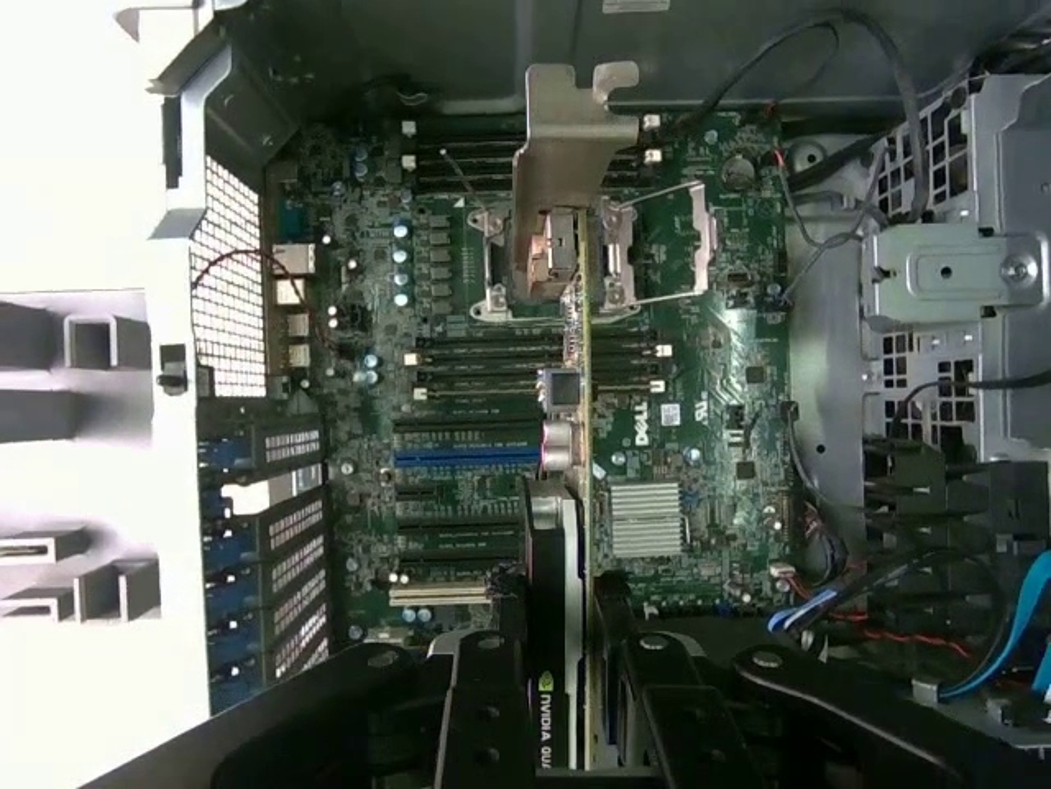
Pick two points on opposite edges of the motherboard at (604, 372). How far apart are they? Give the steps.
Physical size ≈ 29.2 cm
Edge pixels: (306, 389), (786, 362)
Size in pixels = √((786 − 306)² + (389 − 362)²) = 481 px
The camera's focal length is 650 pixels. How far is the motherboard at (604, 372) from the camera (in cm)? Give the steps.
Distance = focal length × physical size / size in pixels = 650 × 29.2 / 481 = 39.5 cm
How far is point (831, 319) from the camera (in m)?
0.408
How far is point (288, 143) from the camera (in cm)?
37.5
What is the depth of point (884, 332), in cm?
40.3
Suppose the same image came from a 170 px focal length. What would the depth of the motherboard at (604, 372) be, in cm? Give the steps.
Distance = focal length × physical size / size in pixels = 170 × 29.2 / 481 = 10.3 cm
